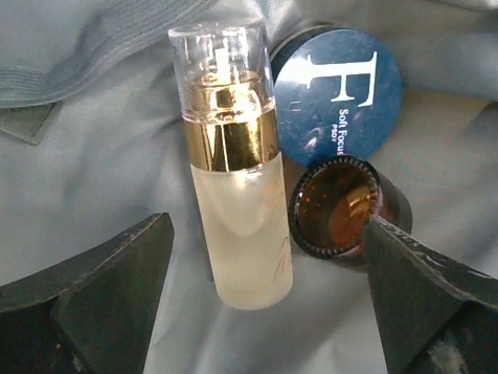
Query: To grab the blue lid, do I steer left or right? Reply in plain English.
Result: Should be right.
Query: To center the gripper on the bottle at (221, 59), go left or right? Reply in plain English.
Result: Left, that's it.
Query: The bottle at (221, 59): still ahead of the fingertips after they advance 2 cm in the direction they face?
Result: yes
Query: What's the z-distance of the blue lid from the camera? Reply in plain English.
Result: Close to 17.5 cm.
